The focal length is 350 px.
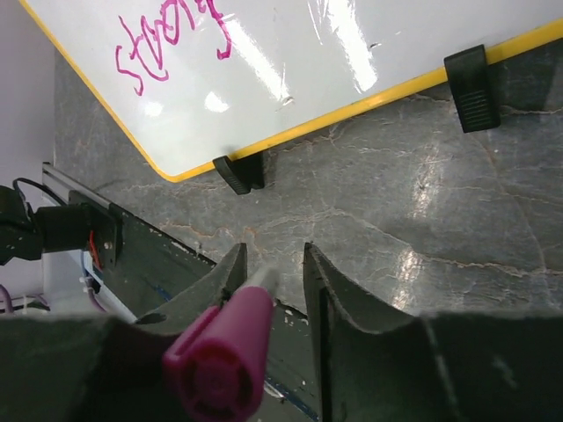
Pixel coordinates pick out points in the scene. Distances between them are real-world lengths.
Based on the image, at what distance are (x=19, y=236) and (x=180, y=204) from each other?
22.3 cm

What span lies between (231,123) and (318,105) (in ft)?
0.211

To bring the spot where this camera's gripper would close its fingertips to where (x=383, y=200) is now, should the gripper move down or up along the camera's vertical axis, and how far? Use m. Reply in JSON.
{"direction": "up", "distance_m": 0.024}

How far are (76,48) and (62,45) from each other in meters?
0.018

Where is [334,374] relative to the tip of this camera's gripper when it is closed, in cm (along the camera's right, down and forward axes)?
(1.8, 2.8, -5.4)

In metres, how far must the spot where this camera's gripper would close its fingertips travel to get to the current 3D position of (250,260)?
0.119

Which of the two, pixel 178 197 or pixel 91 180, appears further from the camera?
pixel 91 180

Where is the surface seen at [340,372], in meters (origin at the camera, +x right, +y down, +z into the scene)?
(0.015, 0.041, 0.087)

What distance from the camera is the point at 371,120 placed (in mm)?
188

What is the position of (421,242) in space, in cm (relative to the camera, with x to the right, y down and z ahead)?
(7.1, 1.5, 17.2)

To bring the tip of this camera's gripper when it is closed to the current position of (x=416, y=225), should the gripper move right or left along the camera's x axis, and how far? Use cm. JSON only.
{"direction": "right", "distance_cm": 7.1}

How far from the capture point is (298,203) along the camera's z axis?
22.7cm

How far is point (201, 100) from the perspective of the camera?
21.5cm

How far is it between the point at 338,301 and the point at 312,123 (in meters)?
0.115

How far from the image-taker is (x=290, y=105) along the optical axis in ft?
0.597

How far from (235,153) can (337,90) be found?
9.1 cm

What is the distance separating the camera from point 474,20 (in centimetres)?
11.8

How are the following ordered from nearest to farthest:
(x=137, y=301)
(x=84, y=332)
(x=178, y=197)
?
(x=84, y=332) < (x=178, y=197) < (x=137, y=301)

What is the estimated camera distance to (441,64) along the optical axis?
13.2 centimetres

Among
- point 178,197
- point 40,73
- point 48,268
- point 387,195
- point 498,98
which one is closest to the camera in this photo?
point 498,98

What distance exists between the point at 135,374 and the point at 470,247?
0.153 metres

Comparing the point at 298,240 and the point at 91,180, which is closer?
the point at 298,240

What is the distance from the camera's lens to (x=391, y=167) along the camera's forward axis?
0.182 meters

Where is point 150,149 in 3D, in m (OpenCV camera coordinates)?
(-0.107, -0.051, 0.284)

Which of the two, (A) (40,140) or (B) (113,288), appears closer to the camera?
(B) (113,288)

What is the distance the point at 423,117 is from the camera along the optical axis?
16.8 cm

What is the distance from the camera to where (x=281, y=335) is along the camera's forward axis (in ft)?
0.805
